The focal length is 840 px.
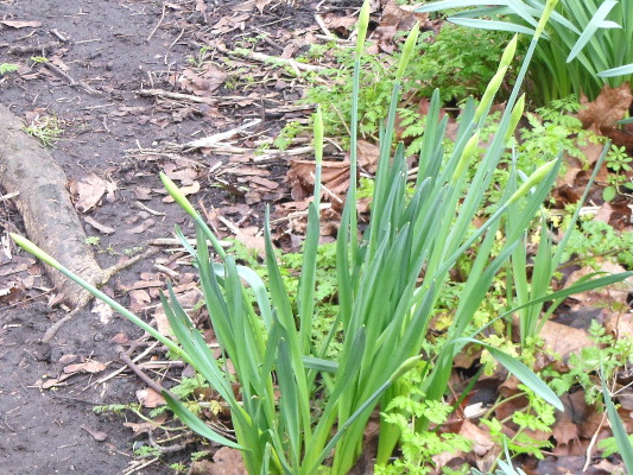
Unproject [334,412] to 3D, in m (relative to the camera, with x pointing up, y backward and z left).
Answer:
(-0.39, -1.85, -0.04)

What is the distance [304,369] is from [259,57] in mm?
2567

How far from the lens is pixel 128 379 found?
8.26 ft

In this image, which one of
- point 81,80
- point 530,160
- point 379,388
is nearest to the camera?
point 379,388

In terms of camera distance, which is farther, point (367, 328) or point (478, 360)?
point (478, 360)

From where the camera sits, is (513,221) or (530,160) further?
(530,160)

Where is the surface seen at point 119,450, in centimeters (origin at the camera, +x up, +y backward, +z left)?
(-57, -229, 53)

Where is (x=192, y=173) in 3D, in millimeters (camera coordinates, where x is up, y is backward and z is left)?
(254, -3405, 493)

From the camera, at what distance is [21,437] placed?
7.58 ft

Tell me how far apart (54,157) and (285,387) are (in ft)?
7.02

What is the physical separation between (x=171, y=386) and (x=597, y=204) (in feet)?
4.87

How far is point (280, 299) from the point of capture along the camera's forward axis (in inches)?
70.3

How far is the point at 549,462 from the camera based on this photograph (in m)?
2.00

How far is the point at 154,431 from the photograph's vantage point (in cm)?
234

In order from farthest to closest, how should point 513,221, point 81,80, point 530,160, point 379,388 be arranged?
1. point 81,80
2. point 530,160
3. point 513,221
4. point 379,388

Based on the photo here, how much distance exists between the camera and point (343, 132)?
340 centimetres

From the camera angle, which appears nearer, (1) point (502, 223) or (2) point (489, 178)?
(2) point (489, 178)

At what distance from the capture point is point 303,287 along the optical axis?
6.12 feet

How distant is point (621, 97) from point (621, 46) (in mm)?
178

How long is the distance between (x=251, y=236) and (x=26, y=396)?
36.7 inches

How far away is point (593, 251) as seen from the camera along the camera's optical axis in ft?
7.73

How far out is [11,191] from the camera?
3.34m

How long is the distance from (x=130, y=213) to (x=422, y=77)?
1221mm
